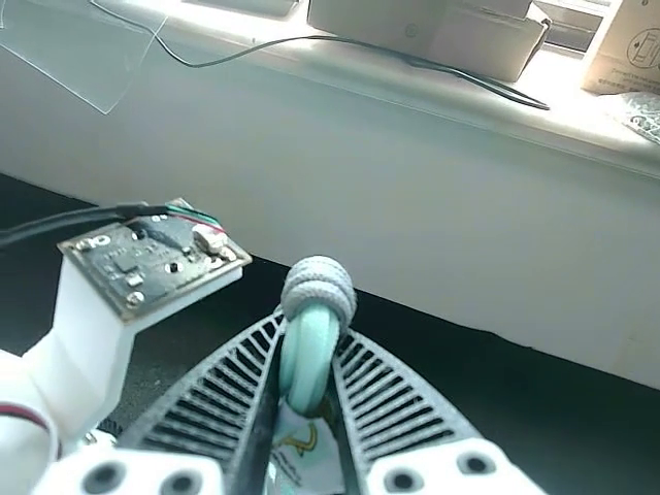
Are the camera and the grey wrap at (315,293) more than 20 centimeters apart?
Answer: no
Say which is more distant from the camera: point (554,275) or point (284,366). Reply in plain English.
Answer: Of point (554,275) and point (284,366), the camera is farther from point (554,275).
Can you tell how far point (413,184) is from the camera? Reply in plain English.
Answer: The distance from the camera to point (413,184) comes out to 43.6 centimeters.
